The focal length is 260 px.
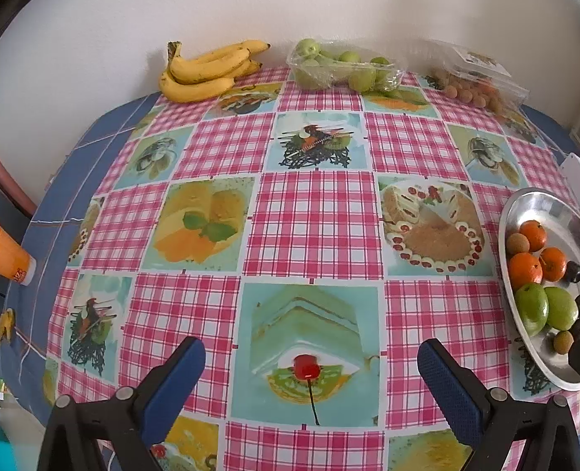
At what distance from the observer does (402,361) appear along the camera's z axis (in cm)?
16.8

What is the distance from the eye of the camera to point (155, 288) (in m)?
0.230

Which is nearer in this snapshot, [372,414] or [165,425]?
[165,425]

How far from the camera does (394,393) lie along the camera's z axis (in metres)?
0.156

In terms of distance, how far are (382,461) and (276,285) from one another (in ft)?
0.568

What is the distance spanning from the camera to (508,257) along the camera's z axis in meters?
0.191

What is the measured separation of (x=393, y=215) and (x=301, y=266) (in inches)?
4.12

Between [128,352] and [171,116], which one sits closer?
[128,352]

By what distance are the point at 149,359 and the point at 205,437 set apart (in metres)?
0.088

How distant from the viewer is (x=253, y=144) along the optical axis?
1.046 ft

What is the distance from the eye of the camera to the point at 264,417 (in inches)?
6.25

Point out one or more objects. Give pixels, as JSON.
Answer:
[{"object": "orange cup", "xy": [2, 254]}, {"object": "banana peel", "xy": [6, 324]}, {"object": "round metal plate", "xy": [555, 204]}]

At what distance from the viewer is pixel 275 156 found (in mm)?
300

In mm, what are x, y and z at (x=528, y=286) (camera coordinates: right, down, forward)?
(202, 37, 144)

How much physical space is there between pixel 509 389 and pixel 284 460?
20.5 cm

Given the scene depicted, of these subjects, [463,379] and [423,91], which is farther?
[423,91]

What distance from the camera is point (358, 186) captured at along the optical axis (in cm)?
26.0

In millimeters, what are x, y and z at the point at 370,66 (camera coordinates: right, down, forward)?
(115, -262, 313)
